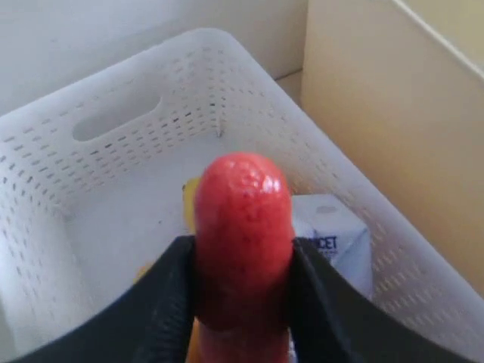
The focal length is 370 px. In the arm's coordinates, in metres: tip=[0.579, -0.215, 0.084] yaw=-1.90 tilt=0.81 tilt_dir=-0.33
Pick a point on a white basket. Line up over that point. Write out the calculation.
White basket: pixel (91, 187)
Spot straight below the gripper: (245, 263)
Error right in the image ≈ -0.099 m
Error up in the image ≈ 0.069 m
Image right, in the arm's axes = (cos(yaw), sin(yaw)) = (cos(-1.90), sin(-1.90)) = (-0.323, -0.946)
Image up, in the arm's axes = (-sin(yaw), cos(yaw)) = (0.946, -0.323)
Move = error right * image right + error up * image up = -0.099 * (-0.323, -0.946) + 0.069 * (0.946, -0.323) = (0.097, 0.071) m
Target = tip + move = (0.579, -0.215) + (0.097, 0.071) = (0.676, -0.144) m
Length of the move = sqrt(0.097^2 + 0.071^2) = 0.120 m
Lined up before the move (within 0.02 m)? 0.120 >= 0.02, so no
